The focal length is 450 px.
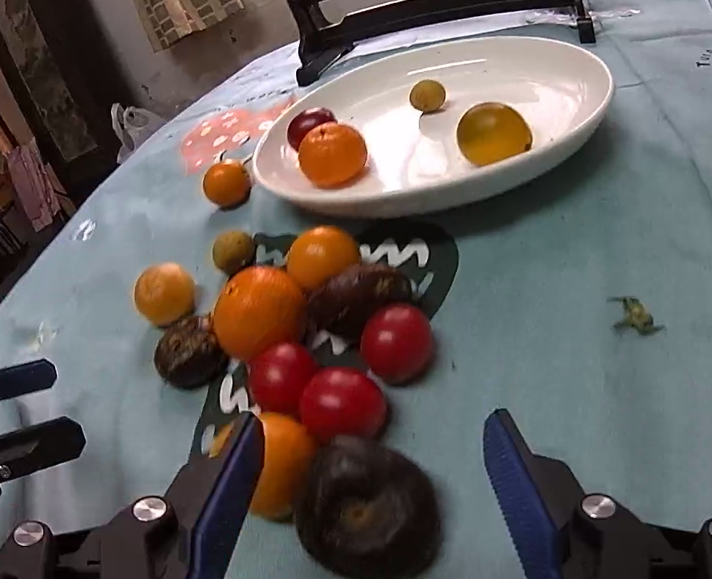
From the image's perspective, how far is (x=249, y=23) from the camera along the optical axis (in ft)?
3.900

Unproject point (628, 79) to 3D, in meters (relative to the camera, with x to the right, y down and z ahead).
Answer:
(0.206, -0.164, 0.274)

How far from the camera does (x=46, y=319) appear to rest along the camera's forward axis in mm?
352

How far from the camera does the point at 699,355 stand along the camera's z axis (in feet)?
0.415

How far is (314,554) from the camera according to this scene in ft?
0.388

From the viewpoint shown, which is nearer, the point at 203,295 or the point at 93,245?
the point at 203,295

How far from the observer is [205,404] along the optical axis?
207 mm

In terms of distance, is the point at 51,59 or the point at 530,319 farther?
the point at 51,59

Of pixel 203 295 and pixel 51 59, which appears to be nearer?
pixel 203 295

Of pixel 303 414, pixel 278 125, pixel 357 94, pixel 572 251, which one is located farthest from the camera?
pixel 357 94

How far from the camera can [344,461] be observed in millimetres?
131

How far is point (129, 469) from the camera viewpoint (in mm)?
191

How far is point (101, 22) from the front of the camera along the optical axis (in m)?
1.292

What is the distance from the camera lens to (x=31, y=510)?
0.191 m

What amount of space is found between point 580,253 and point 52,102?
1937mm

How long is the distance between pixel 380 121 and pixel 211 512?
32.7cm

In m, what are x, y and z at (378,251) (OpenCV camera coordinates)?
(0.012, -0.020, 0.238)

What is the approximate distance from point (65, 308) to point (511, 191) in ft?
1.225

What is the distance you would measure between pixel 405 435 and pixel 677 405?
0.099 metres

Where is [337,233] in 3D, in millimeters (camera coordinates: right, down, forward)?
(-9, -27, 215)

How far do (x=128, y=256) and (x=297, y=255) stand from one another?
22.2cm

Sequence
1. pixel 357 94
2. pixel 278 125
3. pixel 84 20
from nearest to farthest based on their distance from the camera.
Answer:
pixel 278 125 → pixel 357 94 → pixel 84 20

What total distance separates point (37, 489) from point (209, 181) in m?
0.255
